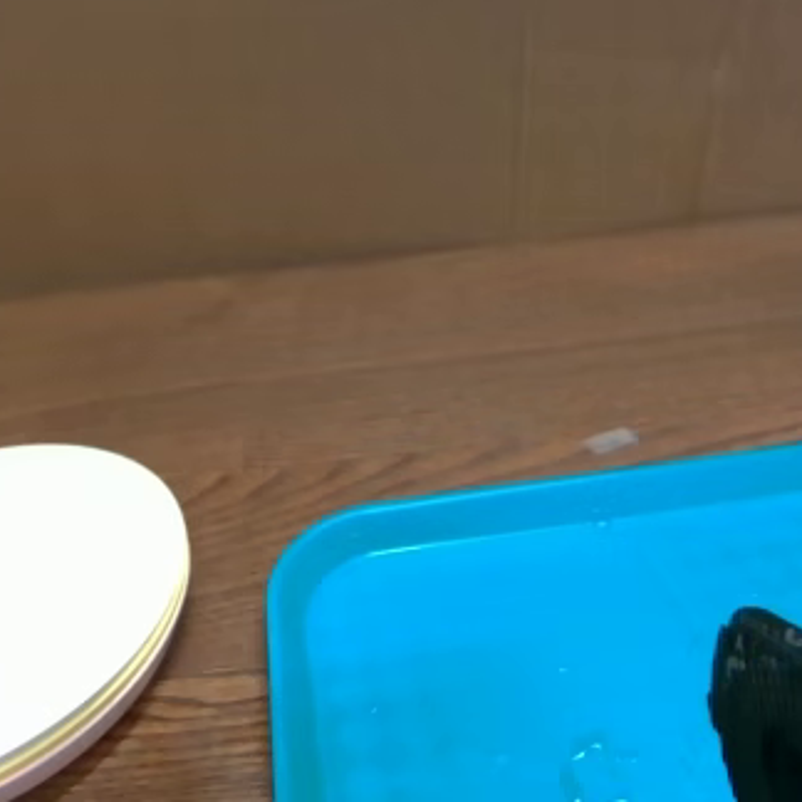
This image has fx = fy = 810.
tcp to the white plate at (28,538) along the approach axis, how far
Give it in millimetres.

221

Is 100 millimetres more than the distance from the fingertips to the tray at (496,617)?

No

Relative to my gripper, is the white plate on the left or the right?

left

